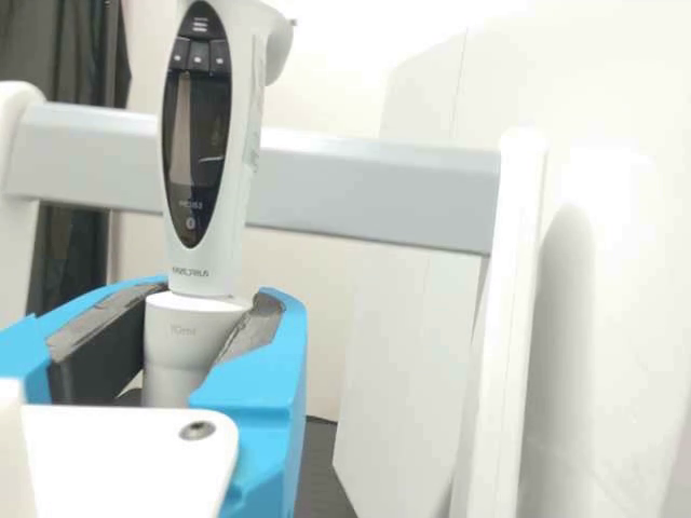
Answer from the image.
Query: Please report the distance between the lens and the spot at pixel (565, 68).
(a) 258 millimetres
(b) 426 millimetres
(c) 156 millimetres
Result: (a) 258 millimetres
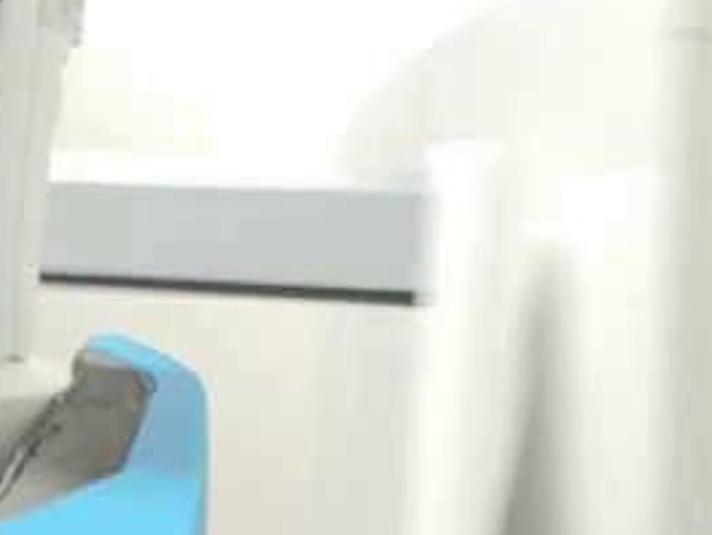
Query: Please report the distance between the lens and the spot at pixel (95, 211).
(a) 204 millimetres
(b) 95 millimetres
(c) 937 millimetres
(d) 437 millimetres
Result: (d) 437 millimetres
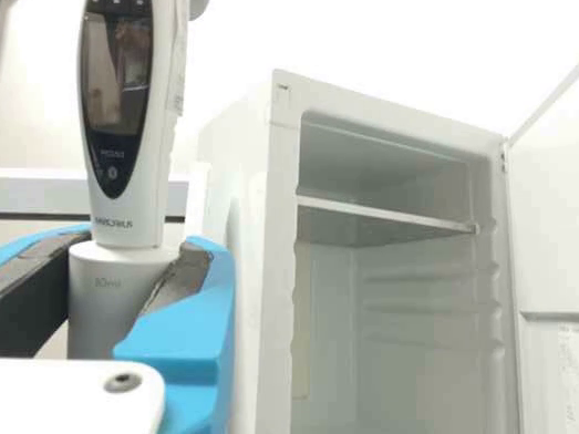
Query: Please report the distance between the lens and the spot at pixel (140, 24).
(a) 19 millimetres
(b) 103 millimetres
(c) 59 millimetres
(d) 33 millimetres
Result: (b) 103 millimetres
